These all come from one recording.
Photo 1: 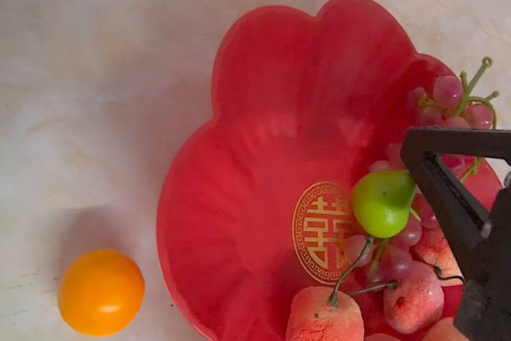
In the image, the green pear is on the right.
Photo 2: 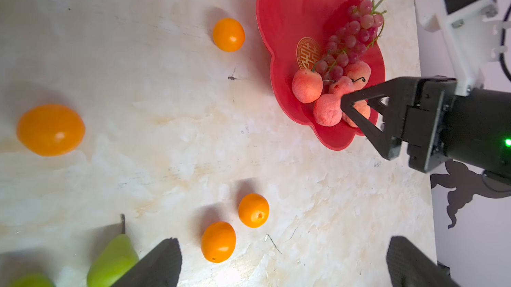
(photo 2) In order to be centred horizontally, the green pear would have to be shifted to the right.
